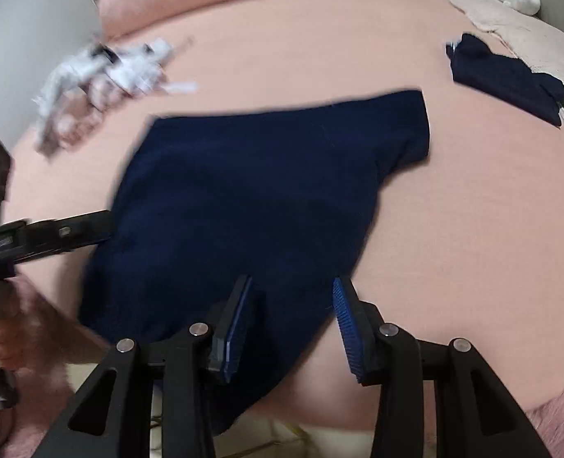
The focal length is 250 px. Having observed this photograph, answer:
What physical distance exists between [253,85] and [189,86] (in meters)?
0.109

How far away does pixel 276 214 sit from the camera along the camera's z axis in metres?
0.149

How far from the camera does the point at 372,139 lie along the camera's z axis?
16.2 cm

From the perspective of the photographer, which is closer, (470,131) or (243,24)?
(470,131)

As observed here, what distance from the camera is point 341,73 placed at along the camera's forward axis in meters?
0.245

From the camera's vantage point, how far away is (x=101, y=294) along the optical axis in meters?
0.154

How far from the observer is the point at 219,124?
21.0 centimetres

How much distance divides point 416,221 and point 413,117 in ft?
0.277

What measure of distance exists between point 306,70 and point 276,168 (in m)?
0.182

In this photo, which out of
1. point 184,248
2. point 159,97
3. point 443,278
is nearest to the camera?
point 443,278

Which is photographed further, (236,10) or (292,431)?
(236,10)

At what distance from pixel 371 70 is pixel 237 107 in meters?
0.164

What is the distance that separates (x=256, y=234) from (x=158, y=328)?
3.48 inches

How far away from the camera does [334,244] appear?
0.459 ft

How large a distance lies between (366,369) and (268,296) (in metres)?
0.076

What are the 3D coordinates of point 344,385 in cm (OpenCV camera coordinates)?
(3.3, 8.6, 11.5)

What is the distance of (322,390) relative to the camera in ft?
0.381

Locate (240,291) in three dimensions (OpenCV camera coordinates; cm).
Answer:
(-1.7, 2.6, 10.0)

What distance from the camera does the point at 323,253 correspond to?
138mm

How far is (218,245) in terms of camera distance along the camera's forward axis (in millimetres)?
150

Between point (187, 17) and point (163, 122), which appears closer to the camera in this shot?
point (163, 122)

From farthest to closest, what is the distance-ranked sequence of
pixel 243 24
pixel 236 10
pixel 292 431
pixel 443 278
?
pixel 236 10, pixel 243 24, pixel 443 278, pixel 292 431

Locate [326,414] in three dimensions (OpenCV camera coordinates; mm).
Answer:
(23, 103, 109)
